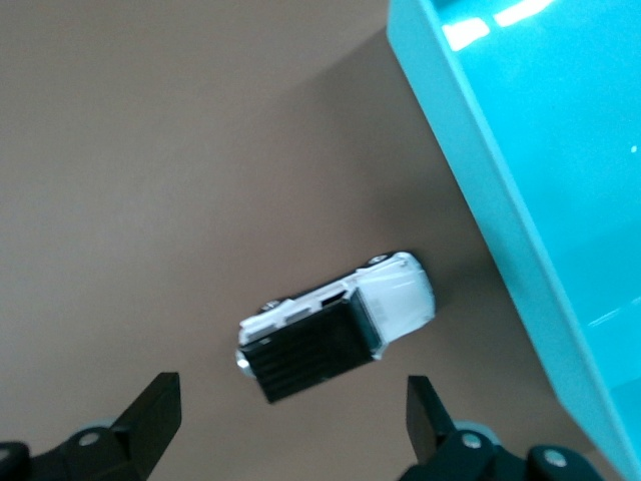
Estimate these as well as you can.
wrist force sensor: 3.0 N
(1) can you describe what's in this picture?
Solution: a white and black toy car lies on a plain brownish-grey surface next to a bright blue bin, with two black gripper fingers at the bottom edge.
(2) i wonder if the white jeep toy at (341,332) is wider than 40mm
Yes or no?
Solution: yes
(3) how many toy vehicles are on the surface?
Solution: there is one toy vehicle.
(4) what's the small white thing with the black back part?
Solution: a toy car
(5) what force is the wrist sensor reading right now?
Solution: the wrist force sensor reads 3.0 N.
